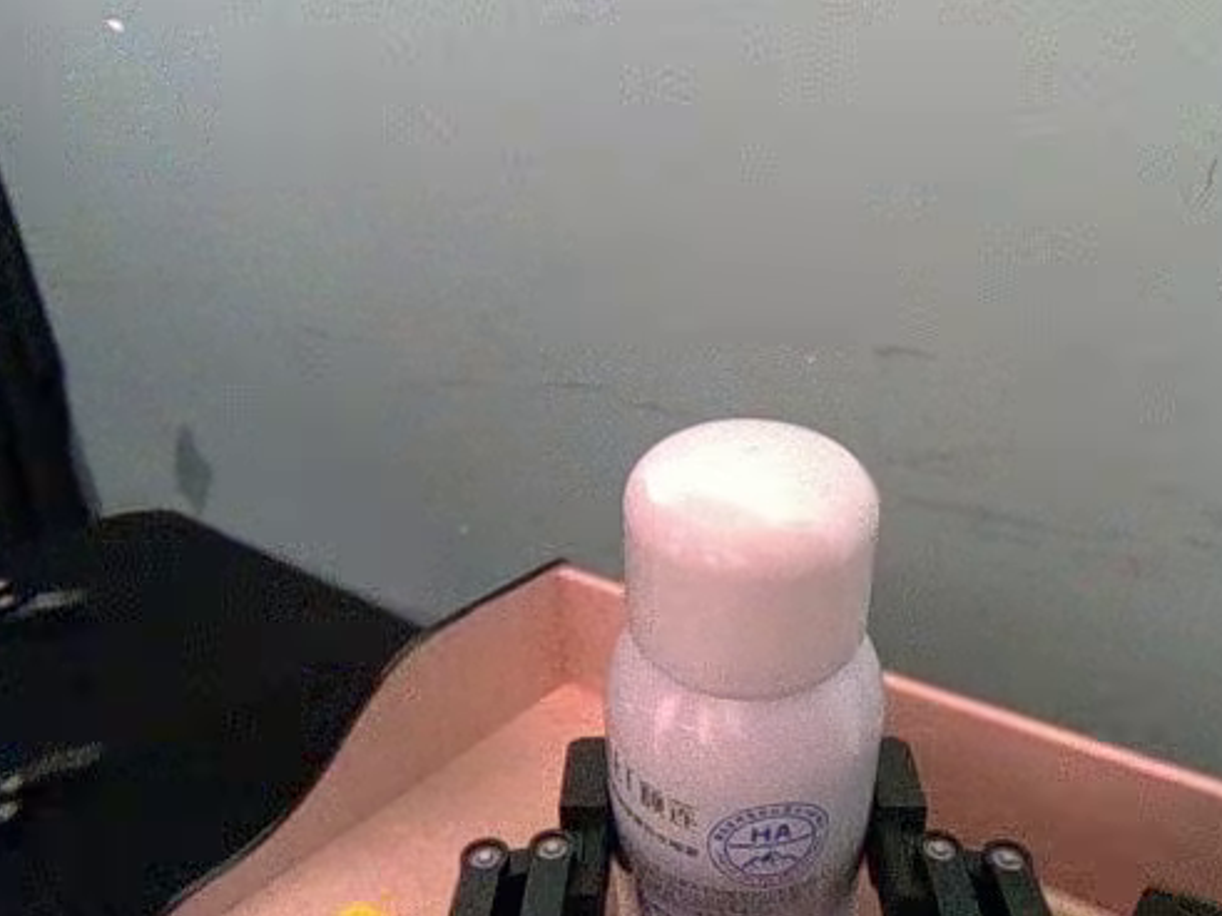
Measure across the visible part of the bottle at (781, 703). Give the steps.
Physical span ≈ 3.7 cm
Edge pixels: (608, 703), (882, 703)
Apparent span = 882 − 608 = 274 px
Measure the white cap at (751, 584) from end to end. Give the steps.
Physical span ≈ 3.5 cm
Edge pixels: (751, 421), (751, 698)
Apparent span = 698 − 421 = 277 px
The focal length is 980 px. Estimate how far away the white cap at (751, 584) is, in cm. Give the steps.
Distance from the camera = focal length × physical span ÷ apparent span = 980 × 3.5 ÷ 277 = 12.4 cm
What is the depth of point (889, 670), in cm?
42.0
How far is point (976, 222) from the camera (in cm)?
33.7
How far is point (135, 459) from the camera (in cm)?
85.2
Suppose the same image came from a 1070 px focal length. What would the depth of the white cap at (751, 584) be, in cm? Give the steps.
Distance from the camera = focal length × physical span ÷ apparent span = 1070 × 3.5 ÷ 277 = 13.5 cm
